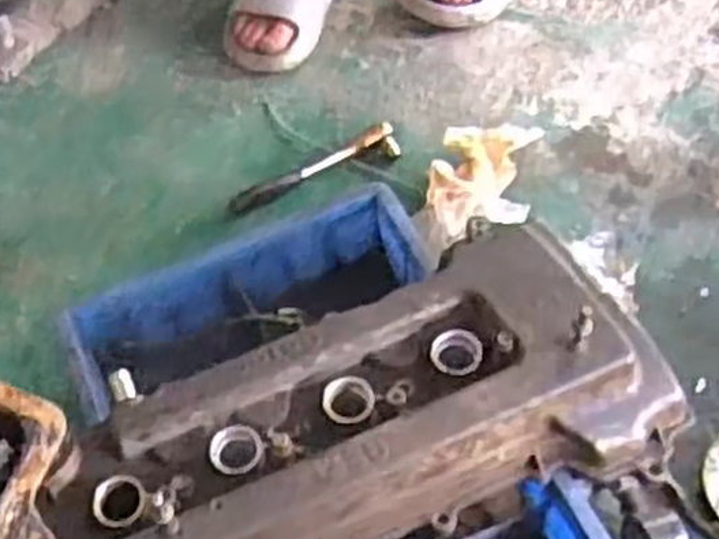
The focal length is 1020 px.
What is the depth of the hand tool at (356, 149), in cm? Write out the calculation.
Edges: (228, 206), (398, 143)
Physical size parallel to the image plane ≈ 19.0 cm
Size in the image = √((398 − 228)² + (206 − 143)²) = 181 px
Distance from the camera = focal length × physical size ÷ size in the image = 1020 × 19.0 ÷ 181 = 107.1 cm
